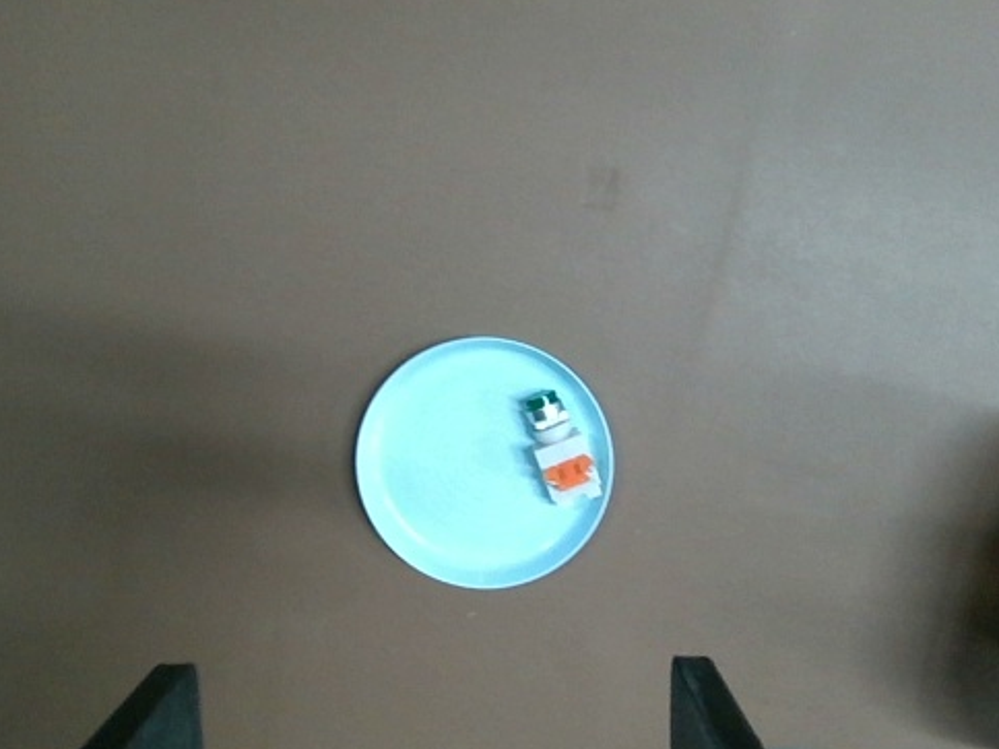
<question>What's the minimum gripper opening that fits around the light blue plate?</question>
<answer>18.5 cm.</answer>
